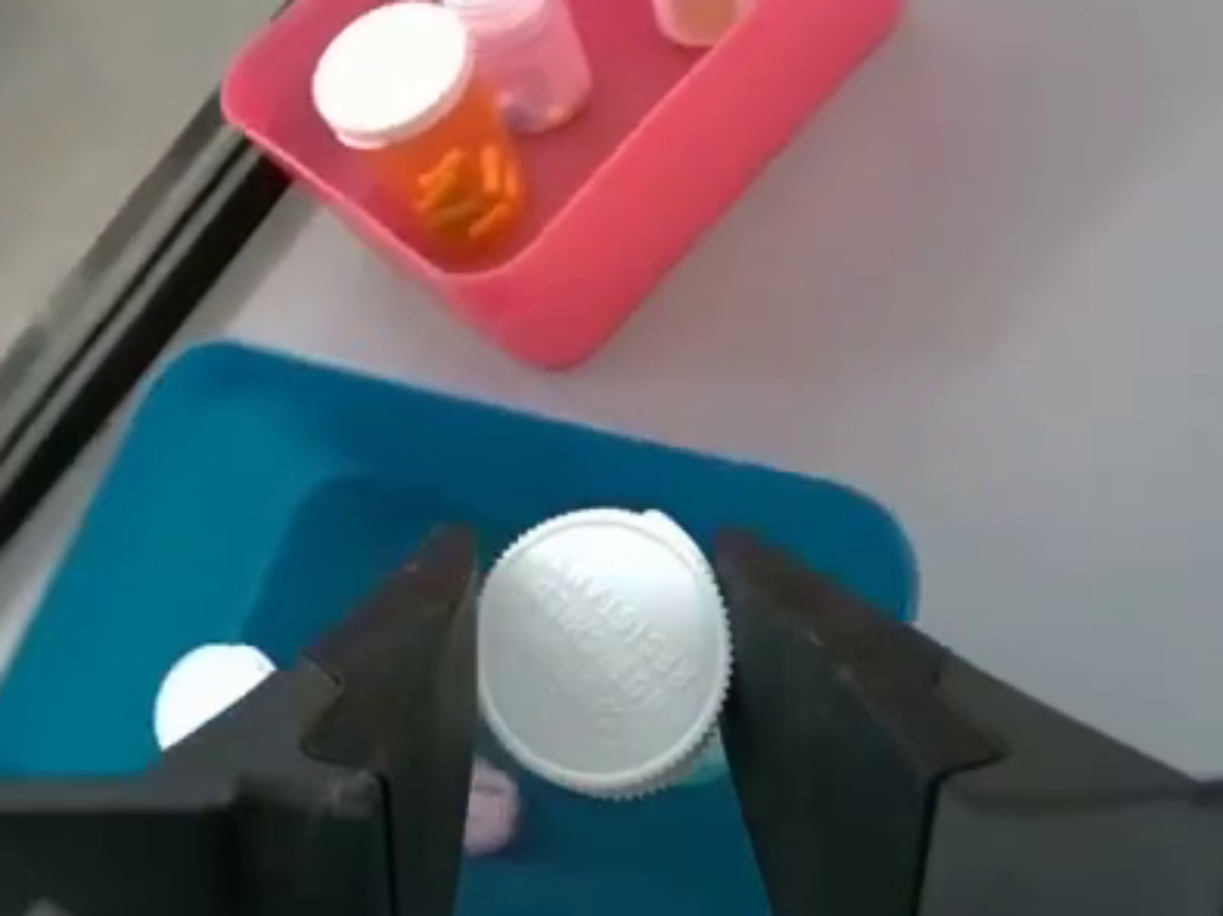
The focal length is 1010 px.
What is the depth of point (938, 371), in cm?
25.5
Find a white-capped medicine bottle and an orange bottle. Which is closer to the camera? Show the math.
White-capped medicine bottle: at (606, 650), depth ≈ 9.5 cm
Orange bottle: at (411, 104), depth ≈ 26.2 cm
Comparison: 9.5 < 26.2
Closer to the camera: white-capped medicine bottle
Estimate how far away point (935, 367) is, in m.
0.255
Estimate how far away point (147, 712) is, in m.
0.267
